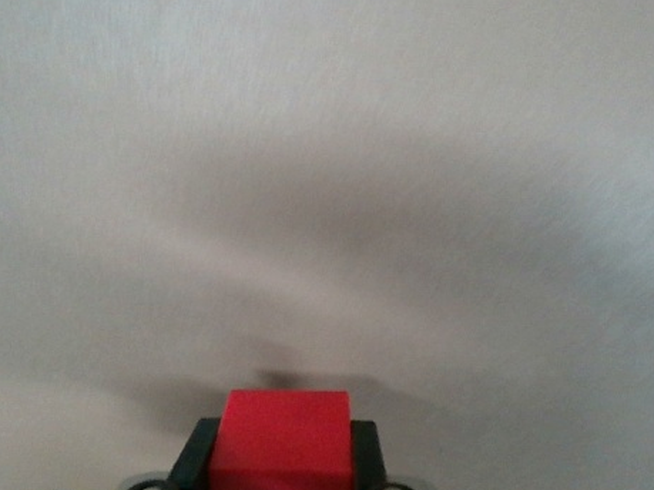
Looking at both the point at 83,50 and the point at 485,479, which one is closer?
the point at 83,50

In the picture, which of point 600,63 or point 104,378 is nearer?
point 600,63

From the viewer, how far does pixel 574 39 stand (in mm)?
147

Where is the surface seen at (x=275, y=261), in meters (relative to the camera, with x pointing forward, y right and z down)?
(0.164, -0.015, 0.005)

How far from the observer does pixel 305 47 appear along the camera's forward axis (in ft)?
0.490

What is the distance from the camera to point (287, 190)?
0.159 m

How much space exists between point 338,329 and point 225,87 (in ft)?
0.254

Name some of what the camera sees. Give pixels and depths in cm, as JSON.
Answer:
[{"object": "red cube", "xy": [281, 482], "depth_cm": 13.0}]

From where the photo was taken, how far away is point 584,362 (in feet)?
0.554

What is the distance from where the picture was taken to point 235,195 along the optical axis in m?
0.159

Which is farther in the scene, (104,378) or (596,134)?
(104,378)

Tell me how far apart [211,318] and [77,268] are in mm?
43

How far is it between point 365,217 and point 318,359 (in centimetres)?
4.7

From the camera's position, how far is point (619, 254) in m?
0.161

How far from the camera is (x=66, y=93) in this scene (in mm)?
154

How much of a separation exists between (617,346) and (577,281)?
2.5 centimetres

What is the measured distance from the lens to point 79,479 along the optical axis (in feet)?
0.606

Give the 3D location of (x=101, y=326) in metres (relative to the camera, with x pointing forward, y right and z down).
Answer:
(0.170, -0.070, 0.026)
